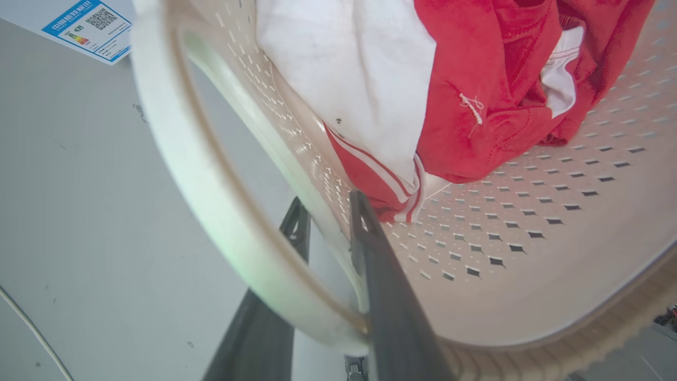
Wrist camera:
Question: Depth of the spot at pixel (54, 319) from the viewer in centimeters?
Answer: About 39.1 cm

